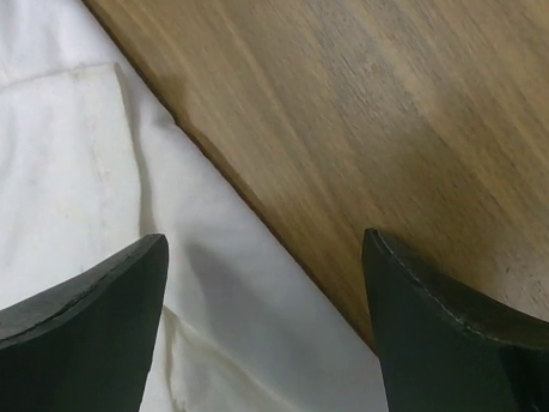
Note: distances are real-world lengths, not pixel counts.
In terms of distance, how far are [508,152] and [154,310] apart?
0.362ft

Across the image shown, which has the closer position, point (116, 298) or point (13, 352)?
point (13, 352)

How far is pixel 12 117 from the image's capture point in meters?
0.171

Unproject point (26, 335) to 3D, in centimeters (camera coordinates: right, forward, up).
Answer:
(-3.8, 7.3, -2.0)

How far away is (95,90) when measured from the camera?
0.515ft

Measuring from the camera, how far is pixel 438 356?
8.0 cm

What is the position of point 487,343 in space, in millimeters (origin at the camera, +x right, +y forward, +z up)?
(28, 63, -18)

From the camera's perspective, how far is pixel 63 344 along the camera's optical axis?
0.080 metres

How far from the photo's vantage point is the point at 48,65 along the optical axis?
0.168 m

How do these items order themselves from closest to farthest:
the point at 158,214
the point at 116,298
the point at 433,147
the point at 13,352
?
the point at 13,352, the point at 116,298, the point at 433,147, the point at 158,214

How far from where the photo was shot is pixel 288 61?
0.500 feet

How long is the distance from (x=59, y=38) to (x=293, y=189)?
0.330 ft

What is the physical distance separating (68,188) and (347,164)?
100 mm

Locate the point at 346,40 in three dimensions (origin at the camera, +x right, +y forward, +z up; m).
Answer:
(0.023, 0.145, 0.052)

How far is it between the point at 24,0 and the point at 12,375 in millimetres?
155

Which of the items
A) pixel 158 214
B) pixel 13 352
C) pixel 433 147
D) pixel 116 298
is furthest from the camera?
pixel 158 214

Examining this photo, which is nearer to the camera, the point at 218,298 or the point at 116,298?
the point at 116,298

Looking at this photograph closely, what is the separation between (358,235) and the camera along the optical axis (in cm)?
15.3

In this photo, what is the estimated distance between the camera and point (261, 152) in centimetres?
16.0

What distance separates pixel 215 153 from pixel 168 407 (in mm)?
90

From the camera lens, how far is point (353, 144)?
5.87 inches

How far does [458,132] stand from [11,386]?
4.91 inches

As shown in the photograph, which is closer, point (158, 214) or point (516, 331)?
point (516, 331)
